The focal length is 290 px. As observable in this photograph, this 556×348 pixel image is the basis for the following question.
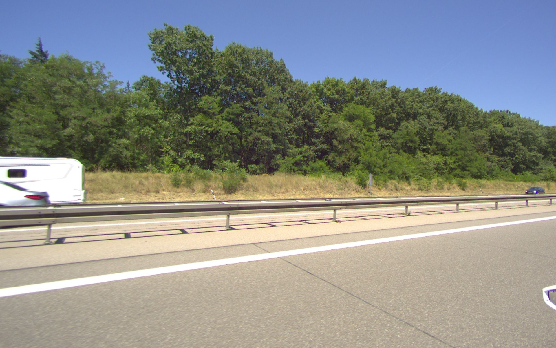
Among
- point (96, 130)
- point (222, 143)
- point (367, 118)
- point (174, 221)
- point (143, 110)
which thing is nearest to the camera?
point (174, 221)

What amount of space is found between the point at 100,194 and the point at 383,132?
5820 cm

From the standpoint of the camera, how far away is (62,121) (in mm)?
34637

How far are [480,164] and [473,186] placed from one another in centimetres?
1824

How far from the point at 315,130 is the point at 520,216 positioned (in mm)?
38256

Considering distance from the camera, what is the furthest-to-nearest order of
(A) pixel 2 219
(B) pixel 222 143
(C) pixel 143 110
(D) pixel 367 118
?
1. (D) pixel 367 118
2. (B) pixel 222 143
3. (C) pixel 143 110
4. (A) pixel 2 219

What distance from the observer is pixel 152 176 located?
27.5 meters

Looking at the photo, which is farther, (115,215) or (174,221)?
(174,221)

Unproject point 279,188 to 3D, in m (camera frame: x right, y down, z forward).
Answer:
(-0.02, 1.32, 32.83)

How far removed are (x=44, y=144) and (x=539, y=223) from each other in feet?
132

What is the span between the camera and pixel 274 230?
7.70 m

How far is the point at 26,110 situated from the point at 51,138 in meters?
4.15

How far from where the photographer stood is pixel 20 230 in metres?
7.64

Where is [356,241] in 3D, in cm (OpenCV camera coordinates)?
(177, 145, 655)

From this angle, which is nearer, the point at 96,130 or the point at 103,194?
the point at 103,194

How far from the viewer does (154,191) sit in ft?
84.7

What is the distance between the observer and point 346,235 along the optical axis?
23.9 ft

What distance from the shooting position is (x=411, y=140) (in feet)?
212

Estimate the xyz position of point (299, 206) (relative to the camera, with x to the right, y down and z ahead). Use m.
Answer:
(0.62, 0.93, 8.94)

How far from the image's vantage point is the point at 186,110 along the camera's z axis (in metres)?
43.4

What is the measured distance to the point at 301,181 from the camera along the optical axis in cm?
3538

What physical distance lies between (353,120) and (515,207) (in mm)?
37637

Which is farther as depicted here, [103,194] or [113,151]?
[113,151]
